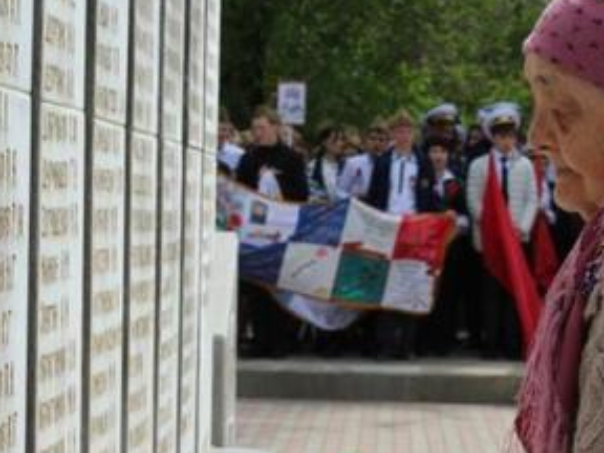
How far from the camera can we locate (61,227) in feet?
12.3

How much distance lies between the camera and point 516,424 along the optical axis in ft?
10.5

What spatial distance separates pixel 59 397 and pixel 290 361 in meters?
15.0

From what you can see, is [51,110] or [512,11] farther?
[512,11]

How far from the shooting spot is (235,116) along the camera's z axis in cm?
3486

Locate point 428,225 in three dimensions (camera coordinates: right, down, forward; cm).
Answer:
(100, -1, 1864)

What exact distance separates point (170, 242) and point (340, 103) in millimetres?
31303

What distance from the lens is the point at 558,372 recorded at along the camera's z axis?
3.00 meters

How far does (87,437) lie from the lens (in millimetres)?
4087

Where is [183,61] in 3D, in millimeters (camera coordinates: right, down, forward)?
(-293, -406, 5872)

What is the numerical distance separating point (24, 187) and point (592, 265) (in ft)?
2.72

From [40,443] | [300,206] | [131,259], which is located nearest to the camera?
[40,443]

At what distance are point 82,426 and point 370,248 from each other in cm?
1463

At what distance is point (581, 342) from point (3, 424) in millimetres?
815

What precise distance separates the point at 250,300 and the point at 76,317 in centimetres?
1548

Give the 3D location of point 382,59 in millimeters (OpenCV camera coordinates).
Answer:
(1308, -2699, 38510)

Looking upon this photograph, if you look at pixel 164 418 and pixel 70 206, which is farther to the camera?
pixel 164 418

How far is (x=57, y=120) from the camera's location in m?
3.67

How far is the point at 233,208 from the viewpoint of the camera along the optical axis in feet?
61.3

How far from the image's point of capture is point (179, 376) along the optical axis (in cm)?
601

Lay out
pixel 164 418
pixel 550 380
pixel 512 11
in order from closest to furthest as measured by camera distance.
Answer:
pixel 550 380, pixel 164 418, pixel 512 11

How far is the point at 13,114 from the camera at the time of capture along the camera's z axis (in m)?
3.24

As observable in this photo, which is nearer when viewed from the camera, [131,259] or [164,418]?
[131,259]
